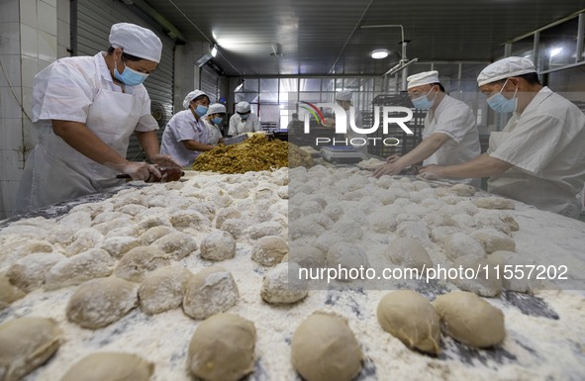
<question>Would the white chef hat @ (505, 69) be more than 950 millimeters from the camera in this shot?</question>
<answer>Yes.</answer>
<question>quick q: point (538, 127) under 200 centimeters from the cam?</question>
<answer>Yes.</answer>
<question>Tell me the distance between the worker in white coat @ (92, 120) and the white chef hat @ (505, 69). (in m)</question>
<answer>About 1.793 meters apart.</answer>
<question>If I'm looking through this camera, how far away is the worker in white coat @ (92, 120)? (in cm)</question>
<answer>Depth: 160.4 centimeters.</answer>
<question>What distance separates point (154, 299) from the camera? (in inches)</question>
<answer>It's 25.5 inches away.</answer>
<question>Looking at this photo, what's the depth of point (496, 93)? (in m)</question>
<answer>Depth: 1.642 meters.</answer>
